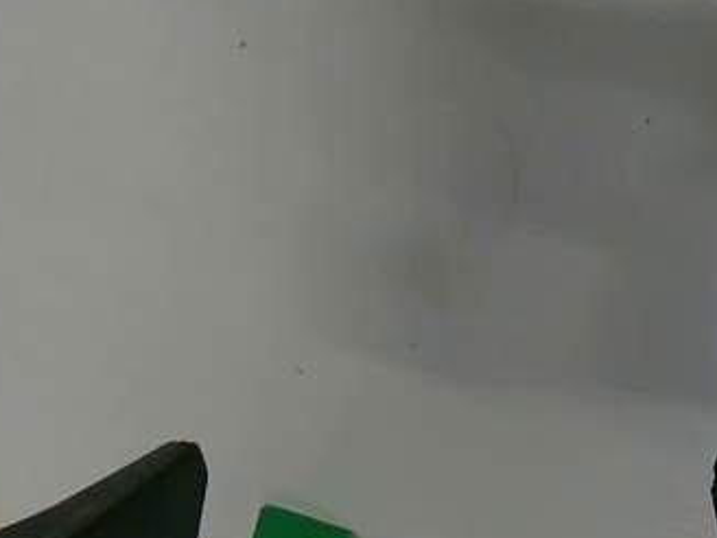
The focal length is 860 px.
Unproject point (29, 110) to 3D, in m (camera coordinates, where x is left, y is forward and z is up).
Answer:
(0.094, 0.266, 0.045)

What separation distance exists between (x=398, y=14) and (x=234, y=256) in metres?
0.088

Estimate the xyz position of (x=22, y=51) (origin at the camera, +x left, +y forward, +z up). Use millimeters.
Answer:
(92, 257, 60)

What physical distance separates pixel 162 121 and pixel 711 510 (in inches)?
7.12

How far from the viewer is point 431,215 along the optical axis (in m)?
0.218

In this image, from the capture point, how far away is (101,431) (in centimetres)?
31.8

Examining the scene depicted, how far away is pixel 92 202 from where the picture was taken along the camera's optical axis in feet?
0.885

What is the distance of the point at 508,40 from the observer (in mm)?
190

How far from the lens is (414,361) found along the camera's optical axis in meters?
0.239

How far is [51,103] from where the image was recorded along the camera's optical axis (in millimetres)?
261

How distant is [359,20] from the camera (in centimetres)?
20.5

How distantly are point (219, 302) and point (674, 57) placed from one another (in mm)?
149

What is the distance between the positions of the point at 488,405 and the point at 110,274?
0.126 m

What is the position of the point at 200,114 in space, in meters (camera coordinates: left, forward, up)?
(0.041, 0.238, 0.040)

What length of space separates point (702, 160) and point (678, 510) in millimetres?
98

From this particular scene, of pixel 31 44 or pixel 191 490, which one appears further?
pixel 31 44

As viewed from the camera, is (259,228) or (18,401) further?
(18,401)

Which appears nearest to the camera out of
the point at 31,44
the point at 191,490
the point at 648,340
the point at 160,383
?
the point at 191,490

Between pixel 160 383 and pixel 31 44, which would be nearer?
pixel 31 44

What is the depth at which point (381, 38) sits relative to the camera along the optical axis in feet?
0.671

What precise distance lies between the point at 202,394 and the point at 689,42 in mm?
185

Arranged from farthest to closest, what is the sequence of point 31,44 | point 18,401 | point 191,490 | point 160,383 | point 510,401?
point 18,401, point 160,383, point 31,44, point 510,401, point 191,490

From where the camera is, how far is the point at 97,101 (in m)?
0.253
